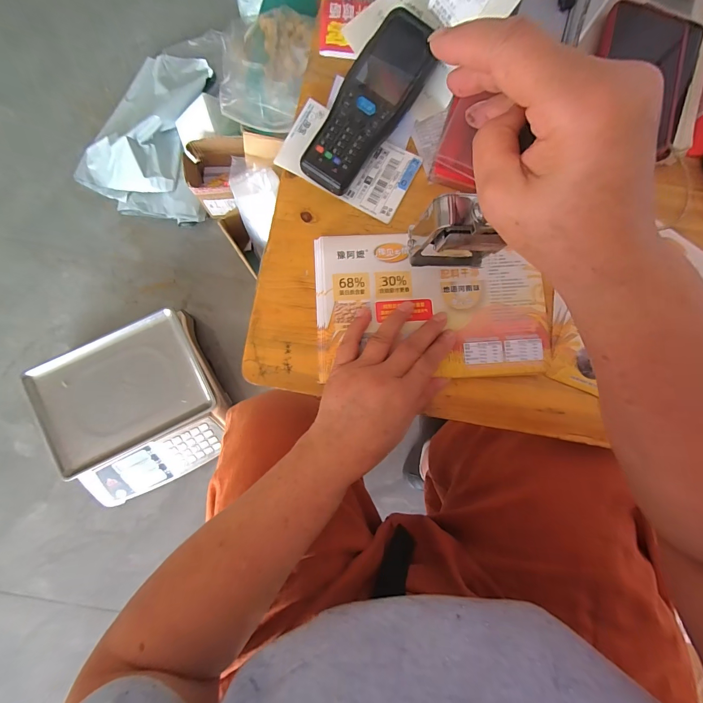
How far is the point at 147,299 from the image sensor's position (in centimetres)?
85.2

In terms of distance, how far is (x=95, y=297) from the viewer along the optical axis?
0.830 m

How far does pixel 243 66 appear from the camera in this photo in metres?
0.642

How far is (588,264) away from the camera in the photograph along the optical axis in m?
0.160

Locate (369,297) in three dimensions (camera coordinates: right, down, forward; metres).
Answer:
(0.017, -0.052, 0.325)

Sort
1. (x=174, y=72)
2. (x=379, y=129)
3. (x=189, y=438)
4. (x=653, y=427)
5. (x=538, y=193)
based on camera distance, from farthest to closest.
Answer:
(x=174, y=72) > (x=189, y=438) > (x=379, y=129) > (x=653, y=427) > (x=538, y=193)

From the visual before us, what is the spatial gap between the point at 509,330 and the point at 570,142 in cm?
21.1

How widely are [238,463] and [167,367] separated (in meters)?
0.489

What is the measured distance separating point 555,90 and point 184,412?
30.57 inches

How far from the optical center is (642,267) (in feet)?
0.521

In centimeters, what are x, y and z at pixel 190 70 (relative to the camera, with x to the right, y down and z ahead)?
(-39.0, -67.9, 82.5)

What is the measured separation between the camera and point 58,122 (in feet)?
2.923

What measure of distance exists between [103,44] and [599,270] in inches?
52.69

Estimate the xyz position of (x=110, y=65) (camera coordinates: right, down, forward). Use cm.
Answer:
(-63.6, -75.5, 90.0)

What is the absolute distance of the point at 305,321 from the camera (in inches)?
13.19

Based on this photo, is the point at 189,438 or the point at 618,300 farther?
the point at 189,438

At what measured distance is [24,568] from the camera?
0.761 meters

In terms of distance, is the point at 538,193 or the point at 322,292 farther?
the point at 322,292

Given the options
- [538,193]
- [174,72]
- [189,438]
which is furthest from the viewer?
[174,72]

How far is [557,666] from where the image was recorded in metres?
0.187

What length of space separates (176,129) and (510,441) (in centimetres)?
98.7

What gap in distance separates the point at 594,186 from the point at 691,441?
0.138 metres

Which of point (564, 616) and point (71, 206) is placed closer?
point (564, 616)
